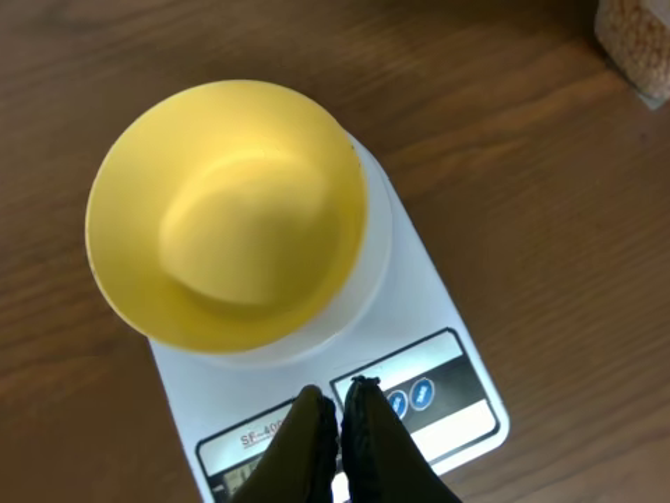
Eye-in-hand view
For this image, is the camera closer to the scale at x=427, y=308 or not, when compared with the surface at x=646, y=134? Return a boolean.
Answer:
True
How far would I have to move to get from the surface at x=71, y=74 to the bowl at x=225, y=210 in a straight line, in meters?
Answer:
The bowl at x=225, y=210 lies at a distance from the surface at x=71, y=74 of about 0.18 m.
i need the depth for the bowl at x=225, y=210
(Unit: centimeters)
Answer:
The bowl at x=225, y=210 appears at a camera distance of 22 cm.
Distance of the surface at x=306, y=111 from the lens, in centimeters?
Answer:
Measured from the camera, the surface at x=306, y=111 is 20 cm away.
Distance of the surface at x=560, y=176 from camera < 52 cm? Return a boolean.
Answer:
True
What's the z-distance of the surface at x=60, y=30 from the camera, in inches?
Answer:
The camera is separated from the surface at x=60, y=30 by 13 in.
